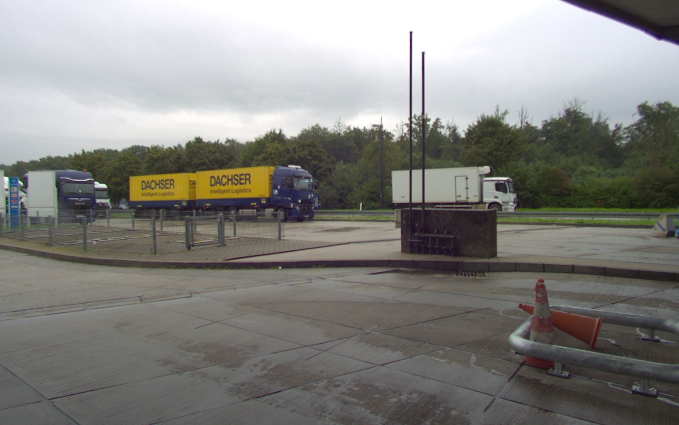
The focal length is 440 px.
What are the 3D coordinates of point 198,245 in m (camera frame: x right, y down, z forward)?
(-4.31, 0.97, 13.11)

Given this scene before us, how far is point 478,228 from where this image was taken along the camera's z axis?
985 cm

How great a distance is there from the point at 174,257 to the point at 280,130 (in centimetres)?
4691

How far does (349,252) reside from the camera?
11221mm

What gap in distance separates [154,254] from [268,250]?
114 inches

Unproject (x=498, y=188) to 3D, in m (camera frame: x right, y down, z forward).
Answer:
(12.60, -1.89, 35.40)

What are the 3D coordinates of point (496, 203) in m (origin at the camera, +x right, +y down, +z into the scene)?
(12.67, -0.75, 36.20)

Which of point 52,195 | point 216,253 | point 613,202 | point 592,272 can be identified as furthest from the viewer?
point 613,202

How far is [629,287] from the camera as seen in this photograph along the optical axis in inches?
286

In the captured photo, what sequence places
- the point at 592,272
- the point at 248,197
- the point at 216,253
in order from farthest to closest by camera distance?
the point at 248,197 > the point at 216,253 > the point at 592,272

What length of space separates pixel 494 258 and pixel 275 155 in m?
45.0

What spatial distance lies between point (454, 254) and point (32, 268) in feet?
32.1

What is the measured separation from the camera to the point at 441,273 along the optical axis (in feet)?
31.0

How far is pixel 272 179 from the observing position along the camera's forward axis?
3169 cm

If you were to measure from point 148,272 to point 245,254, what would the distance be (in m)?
2.35

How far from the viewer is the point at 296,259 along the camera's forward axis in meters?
10.0

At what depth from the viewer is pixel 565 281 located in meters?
7.88

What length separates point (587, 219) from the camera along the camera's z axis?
24967 millimetres

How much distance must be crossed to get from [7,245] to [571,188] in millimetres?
42731

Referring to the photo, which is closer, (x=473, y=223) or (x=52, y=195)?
(x=473, y=223)

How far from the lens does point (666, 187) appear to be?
36.1 meters

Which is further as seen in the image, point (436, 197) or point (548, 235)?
point (436, 197)

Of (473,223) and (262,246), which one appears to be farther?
(262,246)
